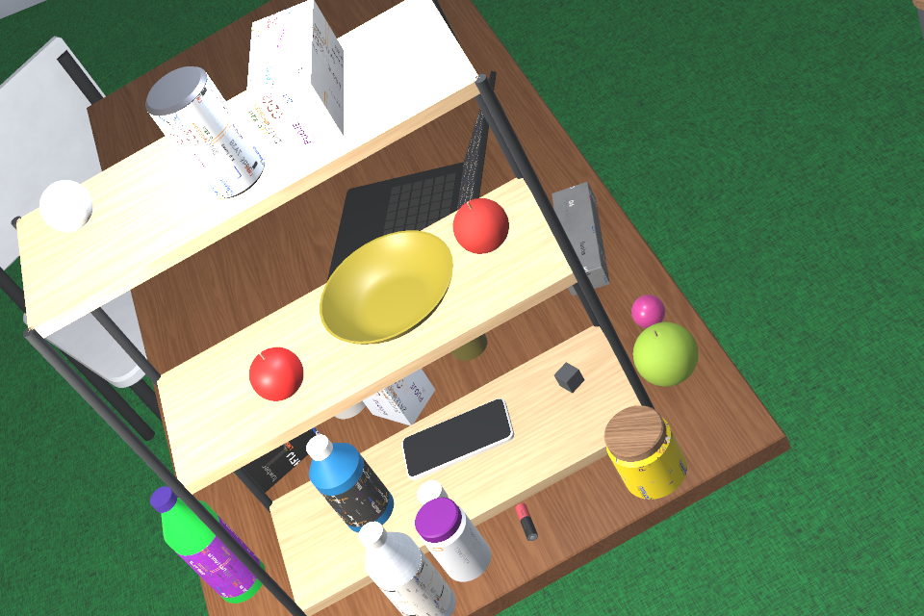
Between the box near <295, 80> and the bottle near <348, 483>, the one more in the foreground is the box.
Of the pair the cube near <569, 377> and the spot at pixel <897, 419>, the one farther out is the spot at pixel <897, 419>.
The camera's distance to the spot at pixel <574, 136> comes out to 3.32 m.
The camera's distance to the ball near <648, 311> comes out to 1.84 m.
